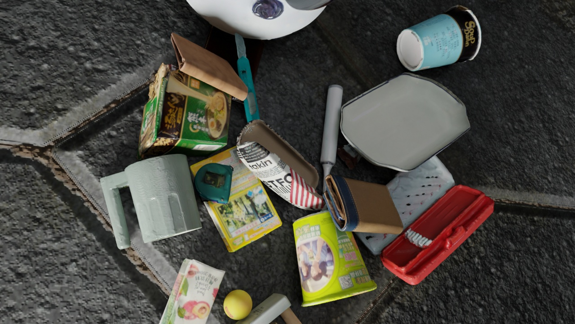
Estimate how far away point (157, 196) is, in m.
0.52
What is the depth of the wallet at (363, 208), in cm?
61.0
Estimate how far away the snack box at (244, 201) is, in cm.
61.7
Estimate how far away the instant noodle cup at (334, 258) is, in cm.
60.9
